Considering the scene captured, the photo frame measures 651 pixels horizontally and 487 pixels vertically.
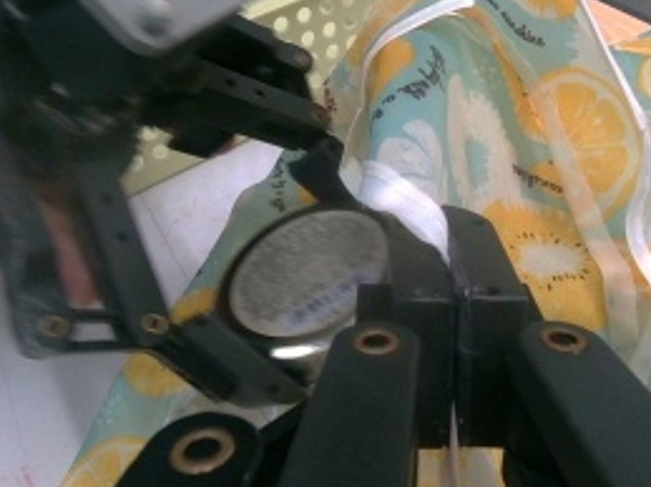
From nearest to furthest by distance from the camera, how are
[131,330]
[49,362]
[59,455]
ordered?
1. [131,330]
2. [59,455]
3. [49,362]

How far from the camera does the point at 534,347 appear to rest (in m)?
0.07

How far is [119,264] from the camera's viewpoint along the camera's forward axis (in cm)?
14.4

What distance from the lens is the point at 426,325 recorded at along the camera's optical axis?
0.08 m

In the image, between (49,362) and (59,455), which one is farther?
(49,362)

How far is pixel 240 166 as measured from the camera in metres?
0.34

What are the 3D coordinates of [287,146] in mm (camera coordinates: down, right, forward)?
(-34, -13, 192)

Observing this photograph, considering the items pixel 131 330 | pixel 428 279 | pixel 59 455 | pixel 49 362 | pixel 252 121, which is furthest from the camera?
pixel 49 362

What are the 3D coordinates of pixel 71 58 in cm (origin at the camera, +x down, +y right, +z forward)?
(-4.4, -5.9, 13.4)

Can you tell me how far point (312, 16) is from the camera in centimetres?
31.6

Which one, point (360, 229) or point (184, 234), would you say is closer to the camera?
point (360, 229)

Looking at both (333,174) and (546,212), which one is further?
(333,174)

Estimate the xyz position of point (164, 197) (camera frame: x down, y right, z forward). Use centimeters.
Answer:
(-2.8, -9.4, 33.5)

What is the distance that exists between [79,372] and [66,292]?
5.94 inches

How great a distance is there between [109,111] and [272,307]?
7.4 centimetres

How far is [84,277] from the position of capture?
0.14 m

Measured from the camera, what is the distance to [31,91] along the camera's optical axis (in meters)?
0.14

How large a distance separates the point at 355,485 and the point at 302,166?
0.15 metres

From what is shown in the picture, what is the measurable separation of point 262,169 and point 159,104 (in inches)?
6.75

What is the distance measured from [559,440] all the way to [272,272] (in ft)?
0.44

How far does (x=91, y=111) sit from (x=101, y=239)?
0.03m

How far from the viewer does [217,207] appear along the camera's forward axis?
1.062 feet

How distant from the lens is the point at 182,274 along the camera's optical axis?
29.7 cm
